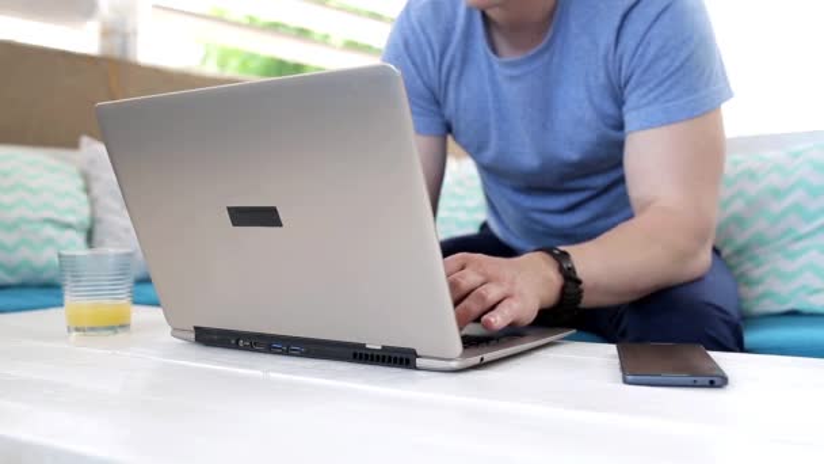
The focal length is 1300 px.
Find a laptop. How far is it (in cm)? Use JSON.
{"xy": [296, 220], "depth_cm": 114.8}
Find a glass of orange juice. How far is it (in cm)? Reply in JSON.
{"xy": [96, 291], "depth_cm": 136.0}
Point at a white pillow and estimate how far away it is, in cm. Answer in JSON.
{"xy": [109, 205], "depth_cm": 228.8}
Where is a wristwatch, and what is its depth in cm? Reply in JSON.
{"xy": [568, 286], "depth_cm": 134.3}
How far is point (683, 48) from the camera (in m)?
1.526
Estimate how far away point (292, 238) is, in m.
1.161
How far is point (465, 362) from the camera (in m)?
1.147
